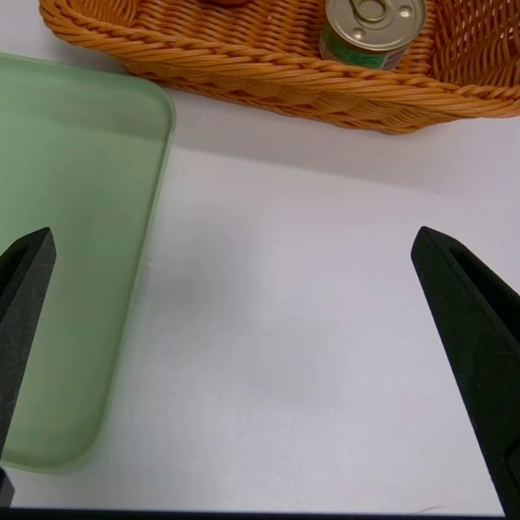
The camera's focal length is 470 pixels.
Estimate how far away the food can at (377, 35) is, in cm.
29.9
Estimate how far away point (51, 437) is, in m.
0.284
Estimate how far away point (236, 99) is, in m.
0.342
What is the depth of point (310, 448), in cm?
28.5
